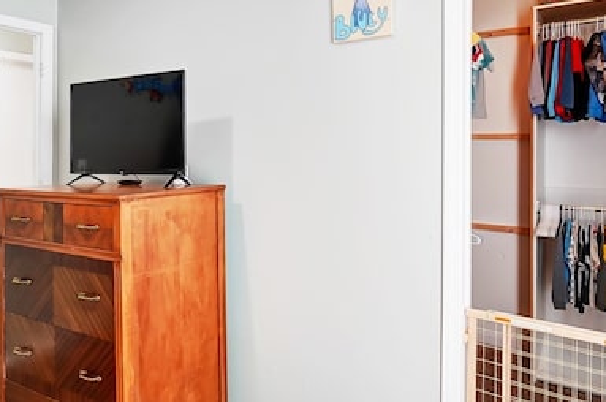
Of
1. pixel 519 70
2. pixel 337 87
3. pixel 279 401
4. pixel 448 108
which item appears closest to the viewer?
pixel 448 108

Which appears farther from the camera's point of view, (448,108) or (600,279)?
(600,279)

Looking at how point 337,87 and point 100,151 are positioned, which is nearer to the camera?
point 337,87

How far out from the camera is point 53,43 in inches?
114

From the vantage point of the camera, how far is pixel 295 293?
195cm

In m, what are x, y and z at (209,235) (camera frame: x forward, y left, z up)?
(1.96, 0.38, -0.13)

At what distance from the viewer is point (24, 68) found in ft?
13.0

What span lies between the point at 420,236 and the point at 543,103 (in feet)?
4.48

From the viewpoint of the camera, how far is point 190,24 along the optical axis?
218 centimetres

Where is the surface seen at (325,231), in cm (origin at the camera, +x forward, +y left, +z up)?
(182, -9, -12)

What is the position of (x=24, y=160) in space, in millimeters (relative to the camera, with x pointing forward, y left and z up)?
(4054, 2333, 361)

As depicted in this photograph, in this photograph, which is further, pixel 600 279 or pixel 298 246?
pixel 600 279

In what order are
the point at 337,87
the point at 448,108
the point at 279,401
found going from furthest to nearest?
the point at 279,401 > the point at 337,87 > the point at 448,108

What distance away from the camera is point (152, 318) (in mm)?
1758

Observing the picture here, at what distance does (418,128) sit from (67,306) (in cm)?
146

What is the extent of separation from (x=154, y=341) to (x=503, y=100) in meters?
2.40

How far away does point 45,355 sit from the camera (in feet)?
6.42

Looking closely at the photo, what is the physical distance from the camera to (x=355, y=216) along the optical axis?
173cm

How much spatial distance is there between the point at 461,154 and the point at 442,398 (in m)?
0.82

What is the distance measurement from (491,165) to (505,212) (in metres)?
0.32

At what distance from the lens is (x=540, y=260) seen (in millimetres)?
2698

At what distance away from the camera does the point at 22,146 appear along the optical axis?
403cm

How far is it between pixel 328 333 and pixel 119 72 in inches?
71.0
